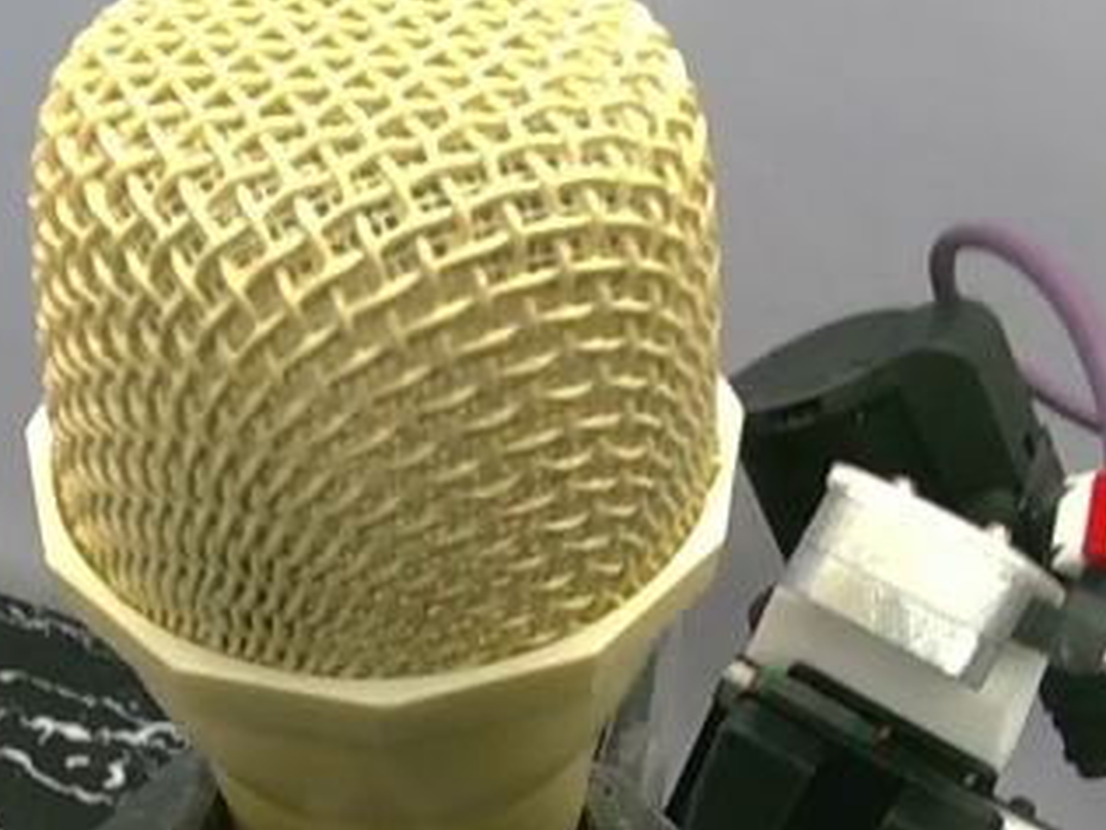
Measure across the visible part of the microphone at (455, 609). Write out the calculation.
Actual size ≈ 3.9 cm
Opposite edges: (82, 609), (677, 609)
Size in the image = 677 - 82 = 595 px
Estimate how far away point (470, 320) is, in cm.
7.4
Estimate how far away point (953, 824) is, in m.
0.281
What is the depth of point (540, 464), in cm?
7.9
